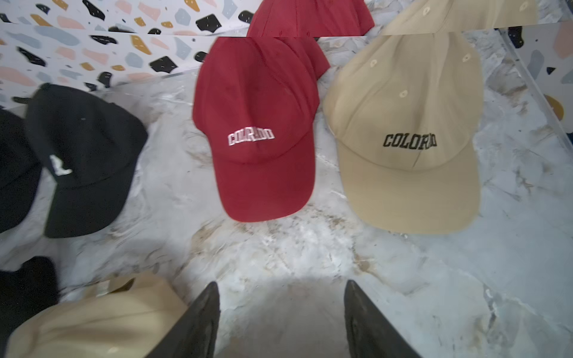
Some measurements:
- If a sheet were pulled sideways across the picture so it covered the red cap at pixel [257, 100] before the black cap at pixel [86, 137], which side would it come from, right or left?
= right
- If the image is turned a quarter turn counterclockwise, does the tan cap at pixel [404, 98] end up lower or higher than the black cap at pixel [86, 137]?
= higher
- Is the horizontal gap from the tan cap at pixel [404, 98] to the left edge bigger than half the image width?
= yes
